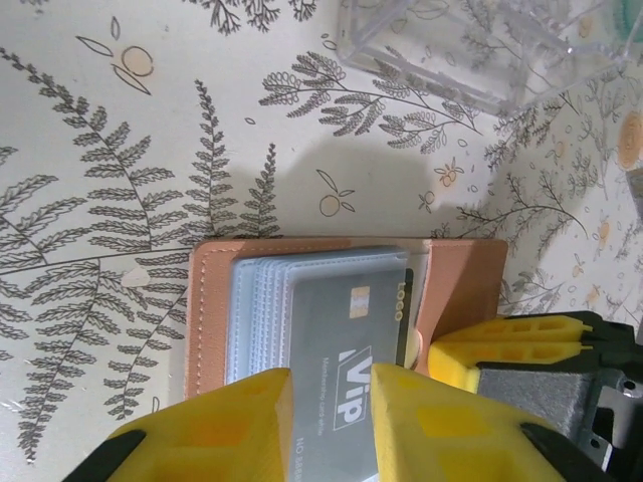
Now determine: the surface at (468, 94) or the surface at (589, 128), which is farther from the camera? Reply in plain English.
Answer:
Measured from the camera, the farther of the surface at (468, 94) and the surface at (589, 128) is the surface at (589, 128).
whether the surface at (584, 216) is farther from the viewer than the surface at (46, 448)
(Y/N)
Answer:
Y
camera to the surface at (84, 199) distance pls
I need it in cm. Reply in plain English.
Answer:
The surface at (84, 199) appears at a camera distance of 10.0 cm.
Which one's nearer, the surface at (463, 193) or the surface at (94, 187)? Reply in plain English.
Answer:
From the camera's viewpoint, the closer of the surface at (463, 193) and the surface at (94, 187) is the surface at (94, 187).
